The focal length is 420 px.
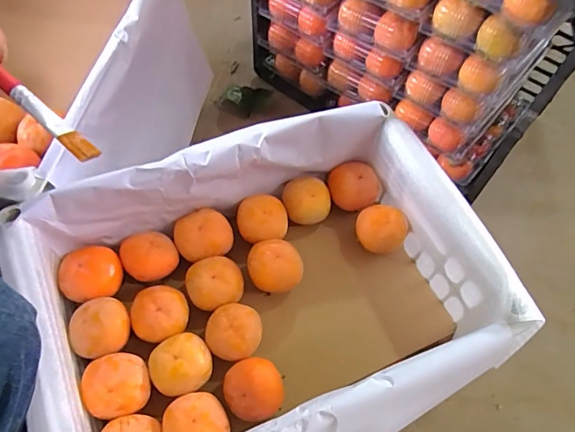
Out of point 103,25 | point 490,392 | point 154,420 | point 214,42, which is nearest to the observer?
point 154,420

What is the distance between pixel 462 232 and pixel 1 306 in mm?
384

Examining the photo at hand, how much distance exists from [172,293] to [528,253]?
546mm

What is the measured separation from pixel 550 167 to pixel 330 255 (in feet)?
1.670

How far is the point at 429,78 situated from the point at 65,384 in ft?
1.912

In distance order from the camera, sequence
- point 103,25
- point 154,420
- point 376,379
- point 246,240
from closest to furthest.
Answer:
1. point 376,379
2. point 154,420
3. point 246,240
4. point 103,25

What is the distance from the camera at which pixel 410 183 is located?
46.1cm

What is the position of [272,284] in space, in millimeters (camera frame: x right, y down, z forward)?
(-16, 75, 454)

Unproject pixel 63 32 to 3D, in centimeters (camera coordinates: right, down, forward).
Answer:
(-30.4, -24.6, 61.2)

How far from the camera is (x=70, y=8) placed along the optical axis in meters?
0.631

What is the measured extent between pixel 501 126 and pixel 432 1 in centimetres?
28.2

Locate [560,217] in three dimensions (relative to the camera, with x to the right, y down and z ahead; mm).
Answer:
(463, 4, 714)

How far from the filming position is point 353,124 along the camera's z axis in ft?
1.589

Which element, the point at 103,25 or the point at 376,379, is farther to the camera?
the point at 103,25

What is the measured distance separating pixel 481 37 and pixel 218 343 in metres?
0.488

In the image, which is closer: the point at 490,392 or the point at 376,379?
the point at 376,379

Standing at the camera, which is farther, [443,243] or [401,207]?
[401,207]

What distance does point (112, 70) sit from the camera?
518mm

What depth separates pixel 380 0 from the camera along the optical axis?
1.987 ft

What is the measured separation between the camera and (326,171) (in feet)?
1.734

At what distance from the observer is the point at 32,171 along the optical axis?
16.42 inches

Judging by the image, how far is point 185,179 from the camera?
1.448 ft

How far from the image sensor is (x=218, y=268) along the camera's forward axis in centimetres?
45.0
